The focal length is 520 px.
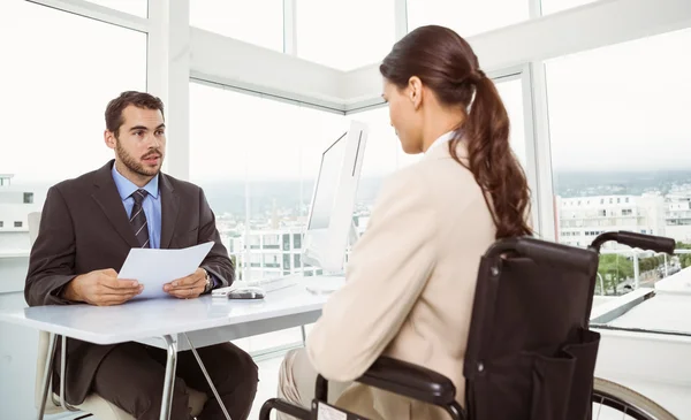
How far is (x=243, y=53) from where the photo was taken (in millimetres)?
3719

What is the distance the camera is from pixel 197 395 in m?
1.54

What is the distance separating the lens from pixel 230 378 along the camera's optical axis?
1.67m

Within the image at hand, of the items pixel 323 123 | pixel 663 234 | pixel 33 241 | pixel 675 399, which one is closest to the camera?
pixel 33 241

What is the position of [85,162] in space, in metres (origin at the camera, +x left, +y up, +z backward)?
(1.39, 0.25, -2.77)

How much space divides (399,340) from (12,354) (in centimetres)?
226

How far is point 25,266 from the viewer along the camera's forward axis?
2.47m

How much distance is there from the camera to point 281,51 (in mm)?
4215

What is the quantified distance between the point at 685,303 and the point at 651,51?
1.52 m

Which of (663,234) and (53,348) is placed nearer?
(53,348)

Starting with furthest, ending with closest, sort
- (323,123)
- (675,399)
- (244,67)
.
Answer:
(323,123) > (244,67) > (675,399)

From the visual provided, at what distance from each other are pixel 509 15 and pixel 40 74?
298cm

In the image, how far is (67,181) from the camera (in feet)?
5.64

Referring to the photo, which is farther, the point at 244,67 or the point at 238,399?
the point at 244,67

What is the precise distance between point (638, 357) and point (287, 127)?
288 centimetres

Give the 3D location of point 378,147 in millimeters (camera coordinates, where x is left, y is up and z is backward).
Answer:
(-292, 554, -4605)

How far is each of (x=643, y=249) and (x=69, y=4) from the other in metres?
2.97

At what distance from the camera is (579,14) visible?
3148 millimetres

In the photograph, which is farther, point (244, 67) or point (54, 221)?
point (244, 67)

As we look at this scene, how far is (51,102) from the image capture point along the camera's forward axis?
2656 mm

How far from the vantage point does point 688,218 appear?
3029mm

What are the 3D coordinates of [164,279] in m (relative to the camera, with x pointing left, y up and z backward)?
(0.52, -0.20, -1.50)

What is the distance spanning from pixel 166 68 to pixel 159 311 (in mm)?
2251
